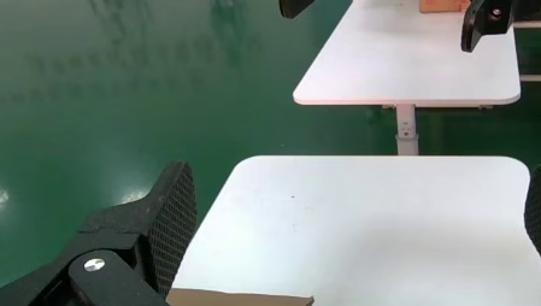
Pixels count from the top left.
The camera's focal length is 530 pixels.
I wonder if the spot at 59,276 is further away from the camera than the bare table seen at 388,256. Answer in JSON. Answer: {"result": false}
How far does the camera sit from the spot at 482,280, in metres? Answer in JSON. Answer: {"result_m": 0.721}
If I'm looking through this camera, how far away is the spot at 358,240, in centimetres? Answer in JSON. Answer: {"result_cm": 80.9}
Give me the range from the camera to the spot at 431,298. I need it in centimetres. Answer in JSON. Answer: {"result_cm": 70.7}
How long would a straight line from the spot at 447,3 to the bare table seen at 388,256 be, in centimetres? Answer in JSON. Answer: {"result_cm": 94.0}
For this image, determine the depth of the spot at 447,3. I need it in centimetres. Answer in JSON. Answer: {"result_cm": 144.0}
